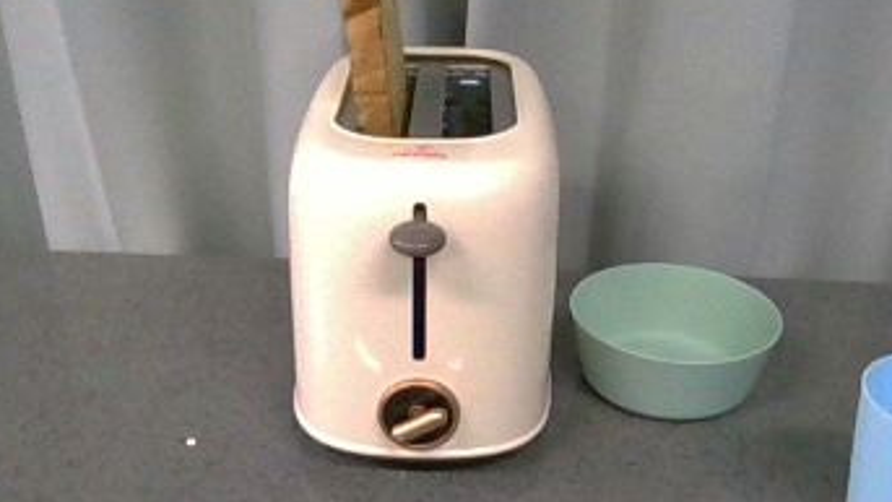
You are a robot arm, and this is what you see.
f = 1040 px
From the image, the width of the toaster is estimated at 4.8 in.
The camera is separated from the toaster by 17.4 in.
